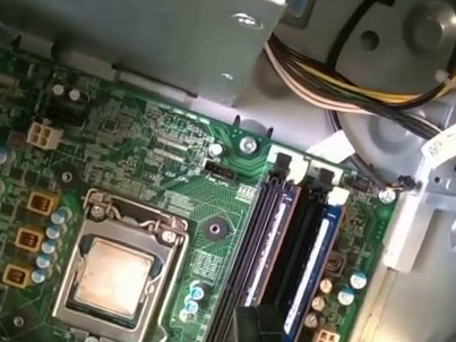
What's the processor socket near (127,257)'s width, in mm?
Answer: 50 millimeters
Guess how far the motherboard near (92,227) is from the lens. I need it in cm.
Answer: 21.2 centimeters
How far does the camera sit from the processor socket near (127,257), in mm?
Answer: 212 millimeters
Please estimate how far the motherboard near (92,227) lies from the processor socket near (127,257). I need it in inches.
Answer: 0.9 inches
